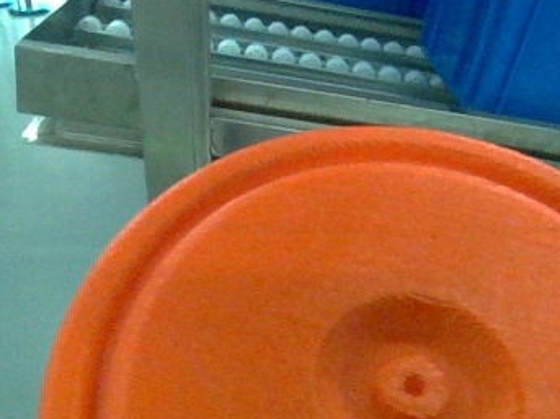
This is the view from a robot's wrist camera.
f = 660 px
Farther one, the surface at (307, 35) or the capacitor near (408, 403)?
the surface at (307, 35)
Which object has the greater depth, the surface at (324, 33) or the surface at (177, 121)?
the surface at (324, 33)
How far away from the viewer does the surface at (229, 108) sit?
27.5 in
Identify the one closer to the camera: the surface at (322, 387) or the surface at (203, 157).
the surface at (322, 387)
